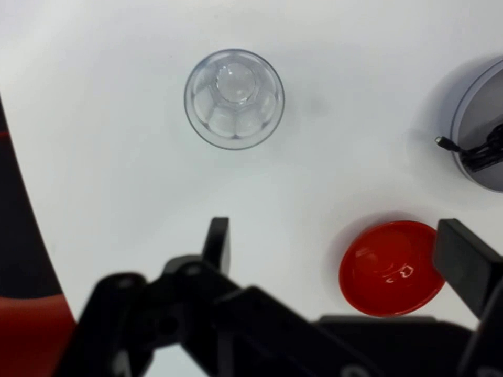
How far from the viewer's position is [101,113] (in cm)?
51.3

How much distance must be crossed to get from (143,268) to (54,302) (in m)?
0.550

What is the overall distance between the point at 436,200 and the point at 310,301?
0.257 m

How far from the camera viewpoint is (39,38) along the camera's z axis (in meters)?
0.477

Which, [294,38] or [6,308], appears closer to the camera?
[294,38]

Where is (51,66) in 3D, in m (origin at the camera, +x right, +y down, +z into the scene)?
(-0.249, -0.154, 0.490)

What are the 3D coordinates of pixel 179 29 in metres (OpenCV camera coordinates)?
(-0.088, -0.195, 0.473)

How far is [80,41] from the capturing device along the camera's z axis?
0.479 meters

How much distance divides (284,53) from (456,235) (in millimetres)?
392

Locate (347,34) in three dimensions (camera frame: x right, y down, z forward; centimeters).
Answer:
(12.0, -19.3, 47.5)

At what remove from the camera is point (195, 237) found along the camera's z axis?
0.588m

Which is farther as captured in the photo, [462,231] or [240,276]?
[240,276]

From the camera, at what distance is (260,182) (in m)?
0.552

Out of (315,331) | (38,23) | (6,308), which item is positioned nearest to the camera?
(315,331)

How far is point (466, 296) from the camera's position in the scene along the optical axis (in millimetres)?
135

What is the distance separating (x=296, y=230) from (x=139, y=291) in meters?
0.491

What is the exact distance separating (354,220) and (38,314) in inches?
34.66

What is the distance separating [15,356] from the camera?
98.3 centimetres

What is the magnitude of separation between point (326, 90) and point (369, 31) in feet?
0.283

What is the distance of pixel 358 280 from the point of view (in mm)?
595

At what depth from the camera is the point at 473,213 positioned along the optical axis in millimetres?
575

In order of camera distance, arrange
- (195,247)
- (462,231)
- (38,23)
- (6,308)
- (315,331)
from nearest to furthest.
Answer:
1. (315,331)
2. (462,231)
3. (38,23)
4. (195,247)
5. (6,308)

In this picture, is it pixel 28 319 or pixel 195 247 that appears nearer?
pixel 195 247
